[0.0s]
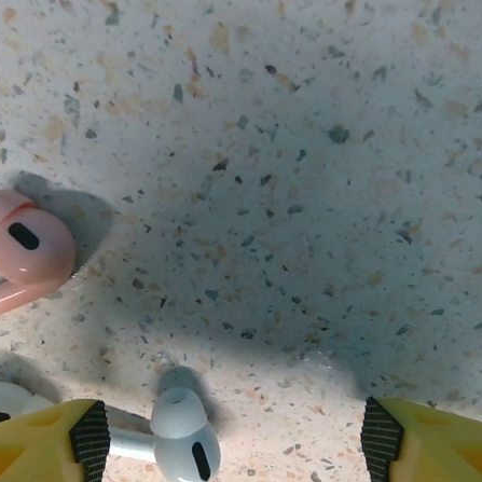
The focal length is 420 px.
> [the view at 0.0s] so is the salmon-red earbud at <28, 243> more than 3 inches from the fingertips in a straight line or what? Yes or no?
no
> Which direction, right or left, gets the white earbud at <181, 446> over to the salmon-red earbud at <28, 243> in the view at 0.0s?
left
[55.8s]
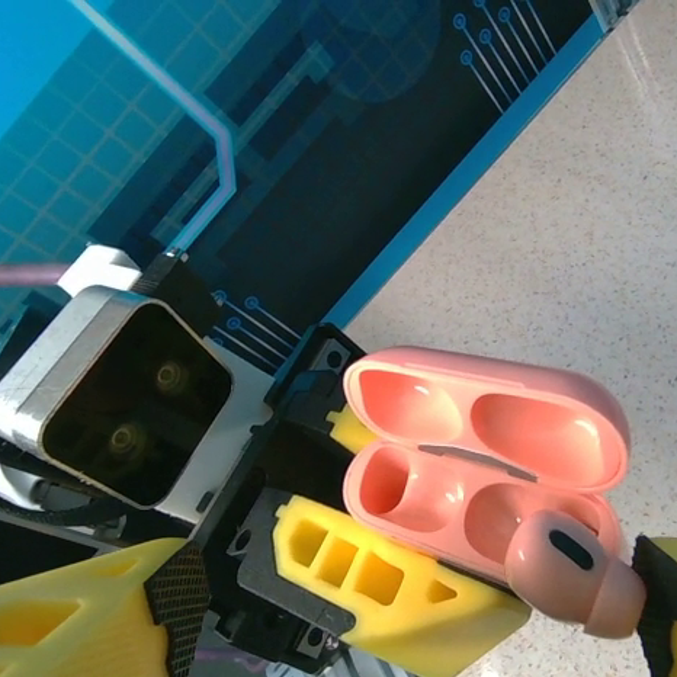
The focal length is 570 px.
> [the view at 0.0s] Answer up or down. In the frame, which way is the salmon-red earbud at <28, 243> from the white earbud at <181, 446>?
up
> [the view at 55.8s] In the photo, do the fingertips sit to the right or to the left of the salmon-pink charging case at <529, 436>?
left
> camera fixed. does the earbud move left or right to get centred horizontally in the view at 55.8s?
left
